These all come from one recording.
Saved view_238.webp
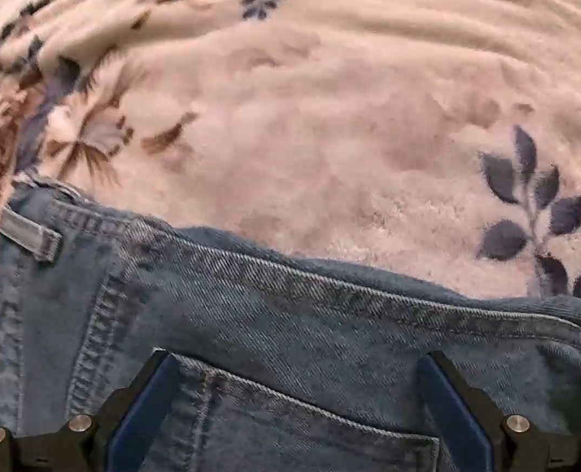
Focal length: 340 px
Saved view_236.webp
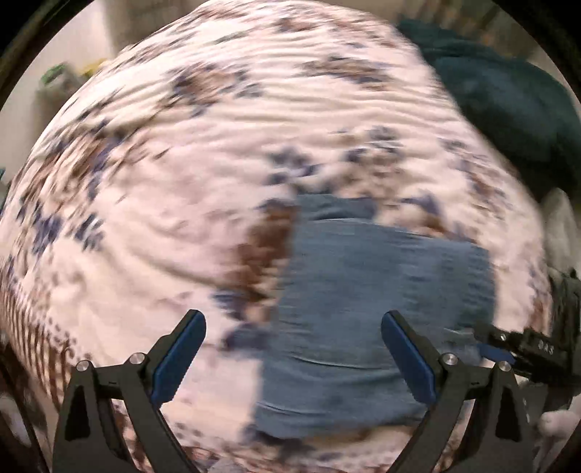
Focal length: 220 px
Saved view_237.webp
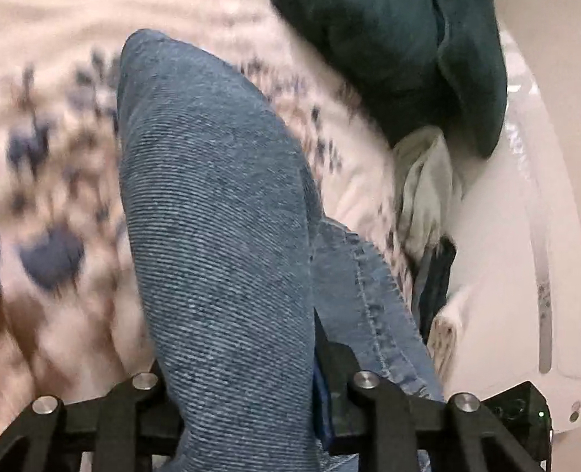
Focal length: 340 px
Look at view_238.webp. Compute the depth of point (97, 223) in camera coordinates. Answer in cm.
15.3 cm
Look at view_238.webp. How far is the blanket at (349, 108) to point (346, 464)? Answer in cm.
17.8 cm
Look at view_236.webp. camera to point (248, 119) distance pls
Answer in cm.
28.5 cm
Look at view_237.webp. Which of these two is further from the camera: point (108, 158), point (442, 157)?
Point (442, 157)
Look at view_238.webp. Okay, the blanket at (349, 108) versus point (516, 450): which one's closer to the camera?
Point (516, 450)
